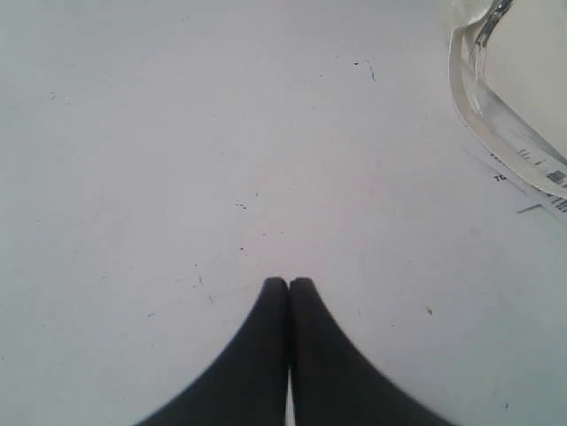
Relative to the camera, the spot at column 283, row 195 sits at a depth of 335 mm.
The spot at column 358, row 20 lies at roughly 550 mm from the camera.
The camera sees the spot at column 35, row 240 at a depth of 312 mm.
The estimated distance from the spot at column 358, row 20 to the spot at column 283, row 195 is 320 mm.
The spot at column 293, row 222 lies at roughly 315 mm from the camera.
Of the spot at column 469, row 142 and the spot at column 388, row 245, the one with the larger depth is the spot at column 469, row 142.
